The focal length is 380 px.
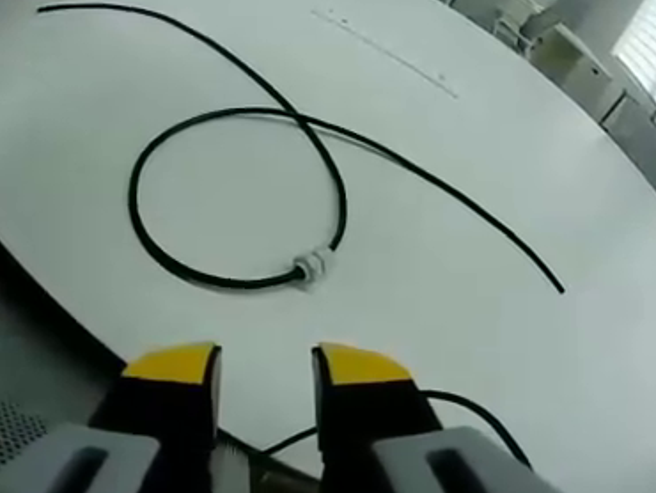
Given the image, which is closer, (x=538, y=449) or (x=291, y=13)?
(x=538, y=449)

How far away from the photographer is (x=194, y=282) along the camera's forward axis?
24.6 centimetres

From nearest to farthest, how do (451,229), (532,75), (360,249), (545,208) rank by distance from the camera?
(360,249)
(451,229)
(545,208)
(532,75)

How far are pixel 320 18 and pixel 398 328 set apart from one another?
50.1cm

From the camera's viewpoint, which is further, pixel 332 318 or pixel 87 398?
pixel 332 318

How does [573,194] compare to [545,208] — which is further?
[573,194]

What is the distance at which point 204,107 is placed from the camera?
1.083 ft

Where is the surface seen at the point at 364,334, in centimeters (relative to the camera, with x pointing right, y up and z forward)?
(2.9, -6.7, 28.1)

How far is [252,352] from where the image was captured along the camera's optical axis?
0.787 ft

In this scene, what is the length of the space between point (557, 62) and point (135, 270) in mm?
3418

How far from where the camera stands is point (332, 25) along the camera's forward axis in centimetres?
53.3

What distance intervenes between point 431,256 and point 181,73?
0.317m

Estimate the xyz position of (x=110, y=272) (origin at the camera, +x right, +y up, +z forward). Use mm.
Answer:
(-145, -22, 223)

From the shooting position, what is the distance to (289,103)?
1.251ft

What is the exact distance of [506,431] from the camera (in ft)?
0.925

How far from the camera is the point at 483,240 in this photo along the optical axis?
395mm

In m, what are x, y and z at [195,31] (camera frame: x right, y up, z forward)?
(-0.161, 0.268, 0.390)

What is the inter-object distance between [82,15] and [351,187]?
0.404m

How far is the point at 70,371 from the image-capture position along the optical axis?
182mm

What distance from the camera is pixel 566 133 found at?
29.43 inches

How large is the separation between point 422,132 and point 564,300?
29.1 cm

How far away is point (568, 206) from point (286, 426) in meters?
0.563

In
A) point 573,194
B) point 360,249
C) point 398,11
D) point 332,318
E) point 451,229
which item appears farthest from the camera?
point 398,11
